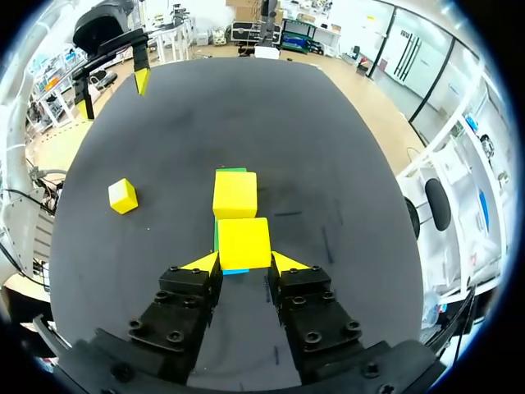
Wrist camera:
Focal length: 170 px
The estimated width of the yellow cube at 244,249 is 3.1 centimeters.
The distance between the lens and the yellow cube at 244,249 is 9.8 centimeters.
